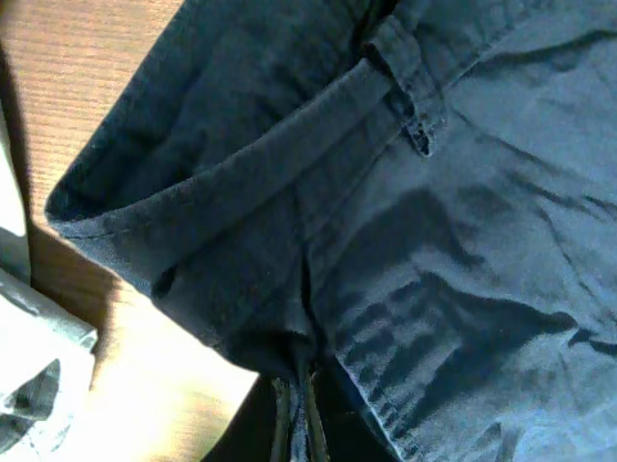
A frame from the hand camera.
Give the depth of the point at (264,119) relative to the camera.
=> The depth is 7 in.
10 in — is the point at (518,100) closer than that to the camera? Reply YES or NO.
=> YES
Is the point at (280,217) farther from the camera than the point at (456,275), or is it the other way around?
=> The point at (456,275) is the farther one.
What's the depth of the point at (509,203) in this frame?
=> Around 8 in.
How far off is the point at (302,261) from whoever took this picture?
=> It's about 8 in away.
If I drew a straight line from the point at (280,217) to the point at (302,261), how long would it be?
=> My estimate is 1 in.
